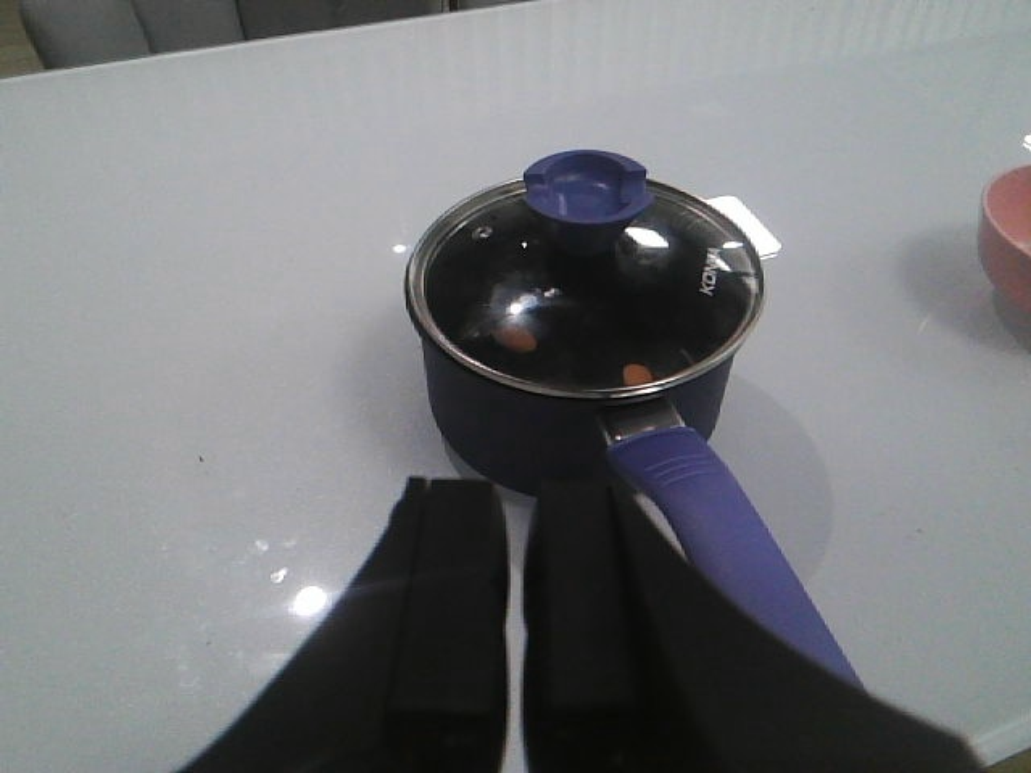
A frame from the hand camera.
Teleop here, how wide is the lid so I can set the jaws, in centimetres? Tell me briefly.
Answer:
Maybe 11.3 cm.
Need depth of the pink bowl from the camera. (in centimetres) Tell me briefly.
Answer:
About 45.8 cm from the camera.
